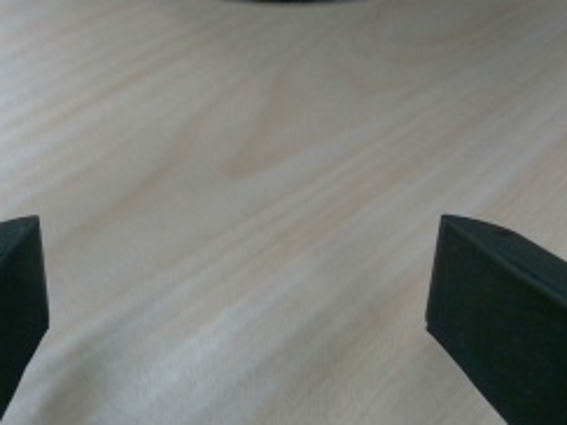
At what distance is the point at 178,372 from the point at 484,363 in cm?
6.4

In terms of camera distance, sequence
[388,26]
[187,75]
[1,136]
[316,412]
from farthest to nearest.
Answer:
[388,26] → [187,75] → [1,136] → [316,412]

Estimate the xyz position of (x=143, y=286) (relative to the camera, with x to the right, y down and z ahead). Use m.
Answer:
(-0.036, 0.019, 0.126)

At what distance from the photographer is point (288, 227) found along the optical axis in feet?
0.471

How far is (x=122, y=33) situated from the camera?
7.07 inches

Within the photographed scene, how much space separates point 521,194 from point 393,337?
0.217 feet

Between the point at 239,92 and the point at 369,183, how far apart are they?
53 millimetres

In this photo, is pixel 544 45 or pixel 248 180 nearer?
pixel 248 180

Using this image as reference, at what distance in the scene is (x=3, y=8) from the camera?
0.585 ft

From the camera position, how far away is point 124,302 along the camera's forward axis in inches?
4.82

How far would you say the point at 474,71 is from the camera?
19.6 centimetres

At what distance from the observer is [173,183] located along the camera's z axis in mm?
146

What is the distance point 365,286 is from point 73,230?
0.260 ft

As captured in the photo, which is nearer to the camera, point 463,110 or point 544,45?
point 463,110

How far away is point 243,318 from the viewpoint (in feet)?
0.413

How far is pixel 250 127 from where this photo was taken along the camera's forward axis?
6.42 inches

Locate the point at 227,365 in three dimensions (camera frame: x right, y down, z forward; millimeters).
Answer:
(-13, 36, 119)

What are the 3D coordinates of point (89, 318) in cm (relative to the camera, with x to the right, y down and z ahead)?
(-4.7, 2.6, 11.8)

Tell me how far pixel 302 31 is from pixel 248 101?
1.76 inches

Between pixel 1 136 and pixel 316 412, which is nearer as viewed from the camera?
pixel 316 412

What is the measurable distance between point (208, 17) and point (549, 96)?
125 millimetres

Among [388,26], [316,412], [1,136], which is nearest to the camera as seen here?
[316,412]

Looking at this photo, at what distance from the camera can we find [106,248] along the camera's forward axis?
5.11 inches
